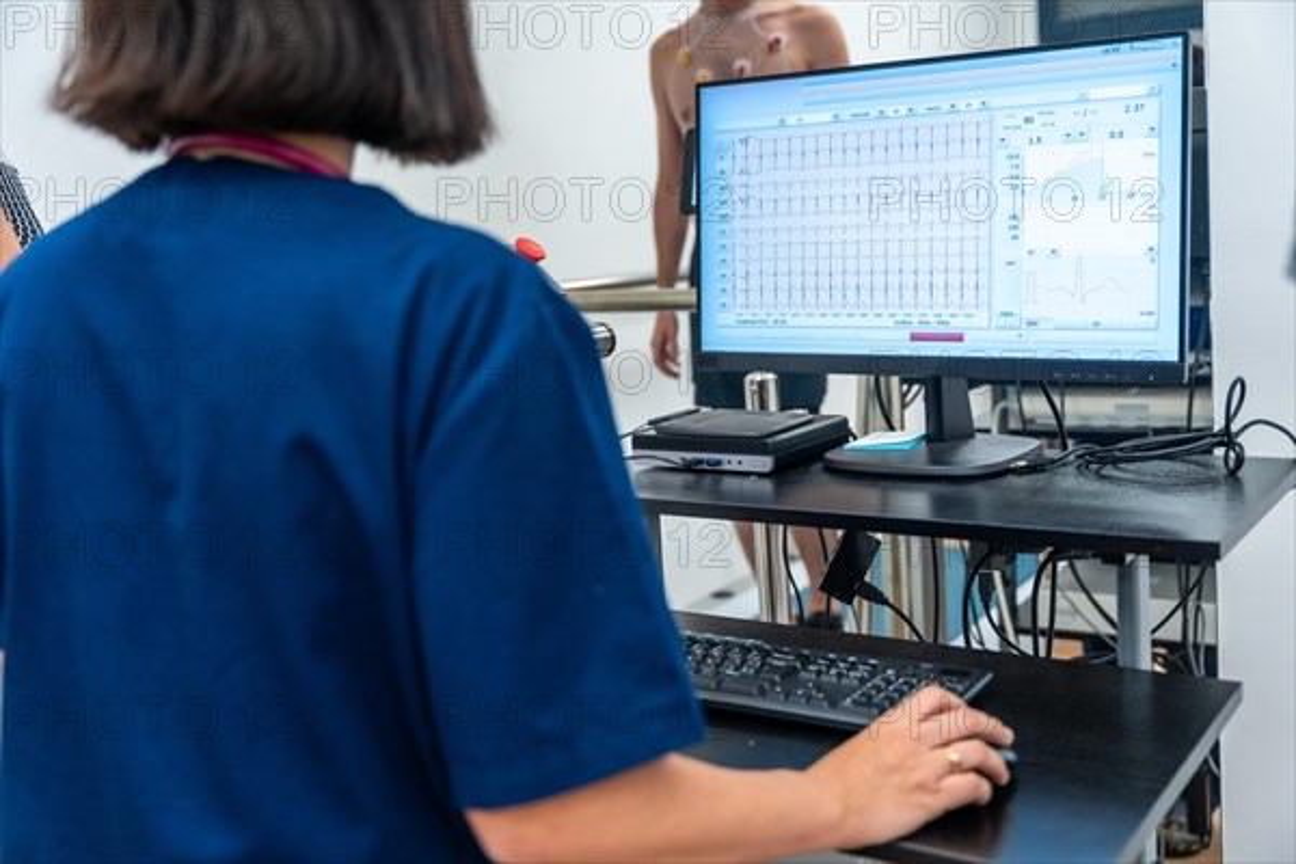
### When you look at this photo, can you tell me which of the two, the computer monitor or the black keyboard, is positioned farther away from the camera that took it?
The computer monitor.

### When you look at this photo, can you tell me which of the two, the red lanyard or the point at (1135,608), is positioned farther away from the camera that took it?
The point at (1135,608).

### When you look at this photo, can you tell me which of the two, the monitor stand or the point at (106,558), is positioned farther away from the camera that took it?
The monitor stand.

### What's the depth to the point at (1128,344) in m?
Roughly 2.17 meters.

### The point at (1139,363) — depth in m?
Roughly 2.17 meters.

